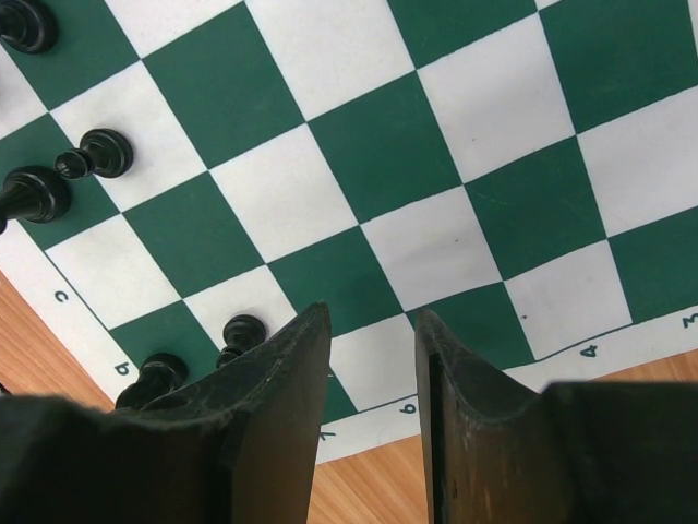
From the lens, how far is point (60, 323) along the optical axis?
19.3cm

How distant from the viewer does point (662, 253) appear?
0.485 feet

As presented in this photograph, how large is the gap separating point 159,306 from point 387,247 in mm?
90

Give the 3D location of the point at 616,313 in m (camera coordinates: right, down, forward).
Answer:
(0.096, 0.019, 0.159)

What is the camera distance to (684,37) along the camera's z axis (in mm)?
121

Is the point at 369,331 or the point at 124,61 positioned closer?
the point at 124,61

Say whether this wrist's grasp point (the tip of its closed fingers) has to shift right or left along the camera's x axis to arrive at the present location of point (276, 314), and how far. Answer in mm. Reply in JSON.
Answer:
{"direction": "left", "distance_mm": 34}

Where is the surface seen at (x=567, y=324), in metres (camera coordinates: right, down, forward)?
(0.080, 0.023, 0.164)

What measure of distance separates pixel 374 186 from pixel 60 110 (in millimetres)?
103

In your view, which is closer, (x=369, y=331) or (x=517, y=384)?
(x=517, y=384)

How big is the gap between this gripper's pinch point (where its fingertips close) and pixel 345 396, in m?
0.057

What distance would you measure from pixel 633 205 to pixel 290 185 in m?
0.111

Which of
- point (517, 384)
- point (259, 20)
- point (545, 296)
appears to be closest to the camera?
point (517, 384)

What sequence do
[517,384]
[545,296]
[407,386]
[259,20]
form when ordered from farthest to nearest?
[407,386] > [545,296] > [259,20] > [517,384]

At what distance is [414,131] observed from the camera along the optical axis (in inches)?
5.62

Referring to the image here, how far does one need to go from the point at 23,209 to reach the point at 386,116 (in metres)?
0.117

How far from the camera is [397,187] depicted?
0.496ft

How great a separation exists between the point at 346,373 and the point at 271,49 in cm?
11.8

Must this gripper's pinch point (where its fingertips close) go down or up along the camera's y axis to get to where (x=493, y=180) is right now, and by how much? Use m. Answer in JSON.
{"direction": "up", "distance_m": 0.043}

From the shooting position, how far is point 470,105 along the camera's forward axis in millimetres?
137

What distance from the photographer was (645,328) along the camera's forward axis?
0.526 ft

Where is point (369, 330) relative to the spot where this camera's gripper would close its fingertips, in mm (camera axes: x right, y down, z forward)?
(1, 8, 27)

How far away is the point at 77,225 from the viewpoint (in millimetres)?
173

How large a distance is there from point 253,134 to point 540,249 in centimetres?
10.1

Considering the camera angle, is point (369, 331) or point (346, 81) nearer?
point (346, 81)

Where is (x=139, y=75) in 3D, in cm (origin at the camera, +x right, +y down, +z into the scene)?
(-6.4, -5.7, 14.8)

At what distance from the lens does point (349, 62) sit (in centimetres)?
13.7
